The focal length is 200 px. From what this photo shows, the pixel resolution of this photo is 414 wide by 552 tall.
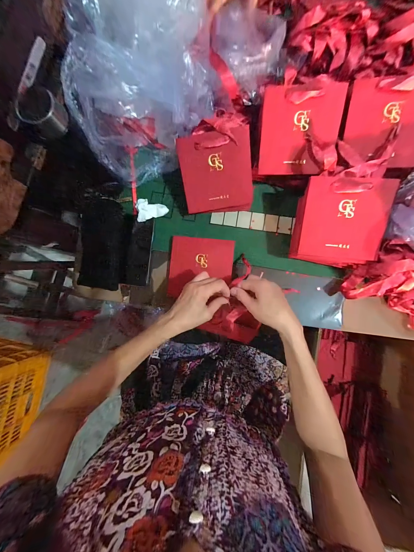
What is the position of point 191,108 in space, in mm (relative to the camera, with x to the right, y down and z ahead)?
(-28, -307, 373)

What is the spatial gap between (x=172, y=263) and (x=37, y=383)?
0.986 metres

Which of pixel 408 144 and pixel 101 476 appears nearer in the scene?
pixel 101 476

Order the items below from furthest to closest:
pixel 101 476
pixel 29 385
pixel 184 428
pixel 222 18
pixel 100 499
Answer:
pixel 29 385 → pixel 222 18 → pixel 184 428 → pixel 101 476 → pixel 100 499

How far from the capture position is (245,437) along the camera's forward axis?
0.305m

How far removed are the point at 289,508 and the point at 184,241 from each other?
439 millimetres

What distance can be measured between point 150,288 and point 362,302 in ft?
1.537

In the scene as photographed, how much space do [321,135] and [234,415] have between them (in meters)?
0.525

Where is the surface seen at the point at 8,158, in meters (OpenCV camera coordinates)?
(-0.306, -0.181, 0.314)

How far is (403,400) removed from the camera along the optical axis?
0.649 meters

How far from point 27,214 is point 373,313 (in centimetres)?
71.1

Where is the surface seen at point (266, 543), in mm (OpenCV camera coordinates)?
(55, 247, 188)

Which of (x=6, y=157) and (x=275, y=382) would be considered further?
(x=275, y=382)

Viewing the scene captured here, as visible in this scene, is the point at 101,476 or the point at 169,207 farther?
the point at 169,207

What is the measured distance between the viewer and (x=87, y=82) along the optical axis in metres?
0.353

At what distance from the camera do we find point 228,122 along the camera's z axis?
37.1cm

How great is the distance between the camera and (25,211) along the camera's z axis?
36.4cm

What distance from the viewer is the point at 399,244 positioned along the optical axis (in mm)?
355

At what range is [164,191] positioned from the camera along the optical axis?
0.495m

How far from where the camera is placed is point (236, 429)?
1.027 feet

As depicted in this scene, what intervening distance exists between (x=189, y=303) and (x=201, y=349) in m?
0.219

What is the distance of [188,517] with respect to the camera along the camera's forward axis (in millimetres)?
192

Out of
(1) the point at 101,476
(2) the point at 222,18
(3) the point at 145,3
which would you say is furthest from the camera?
(2) the point at 222,18
